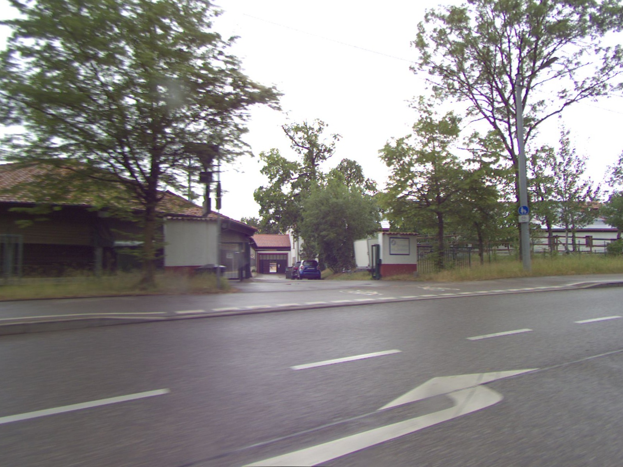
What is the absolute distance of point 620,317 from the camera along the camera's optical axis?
757 centimetres

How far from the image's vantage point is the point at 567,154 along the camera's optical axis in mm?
26548

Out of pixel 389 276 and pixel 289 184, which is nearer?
pixel 389 276

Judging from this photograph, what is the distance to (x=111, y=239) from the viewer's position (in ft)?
45.3

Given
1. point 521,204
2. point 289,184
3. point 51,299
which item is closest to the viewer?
point 51,299

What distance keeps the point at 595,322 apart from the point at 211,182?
9724mm

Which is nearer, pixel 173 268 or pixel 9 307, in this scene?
pixel 9 307

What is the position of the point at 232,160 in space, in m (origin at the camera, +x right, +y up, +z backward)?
(-2.73, 2.40, -13.11)

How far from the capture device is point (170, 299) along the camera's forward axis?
7.95 m

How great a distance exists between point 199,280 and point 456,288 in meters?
7.21

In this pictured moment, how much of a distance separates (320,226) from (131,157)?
1854cm

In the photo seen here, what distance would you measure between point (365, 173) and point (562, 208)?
29.8 m

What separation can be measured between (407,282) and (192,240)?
745 cm

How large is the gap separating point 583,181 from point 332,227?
16.6 metres

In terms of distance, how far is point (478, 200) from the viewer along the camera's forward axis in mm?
18369

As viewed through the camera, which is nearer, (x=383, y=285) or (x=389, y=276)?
(x=383, y=285)

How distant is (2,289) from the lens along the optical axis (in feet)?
26.4

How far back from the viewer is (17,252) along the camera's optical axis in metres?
12.4

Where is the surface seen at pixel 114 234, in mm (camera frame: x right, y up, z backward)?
(-7350, -21, -13922)

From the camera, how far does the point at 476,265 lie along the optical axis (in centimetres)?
1758

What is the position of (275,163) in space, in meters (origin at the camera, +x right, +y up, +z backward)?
(-4.02, 7.52, -42.87)

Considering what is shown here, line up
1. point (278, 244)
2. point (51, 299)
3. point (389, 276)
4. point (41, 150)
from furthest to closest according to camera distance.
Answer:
point (278, 244) > point (389, 276) > point (41, 150) > point (51, 299)

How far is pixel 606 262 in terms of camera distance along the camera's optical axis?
20.0 meters
